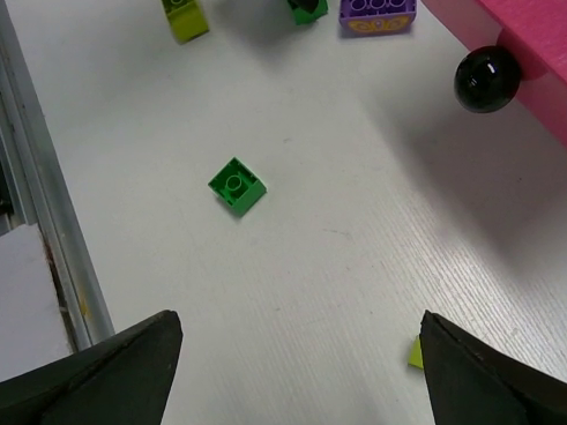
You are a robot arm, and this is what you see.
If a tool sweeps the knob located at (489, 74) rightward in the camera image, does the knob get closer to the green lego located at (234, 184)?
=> No.
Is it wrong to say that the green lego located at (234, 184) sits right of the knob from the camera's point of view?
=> Yes.
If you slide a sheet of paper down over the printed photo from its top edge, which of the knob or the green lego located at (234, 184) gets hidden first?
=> The knob.
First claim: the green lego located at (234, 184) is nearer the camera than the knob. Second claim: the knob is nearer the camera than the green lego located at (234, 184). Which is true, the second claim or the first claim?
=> The second claim.
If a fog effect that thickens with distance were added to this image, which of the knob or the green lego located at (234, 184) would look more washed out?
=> The green lego.
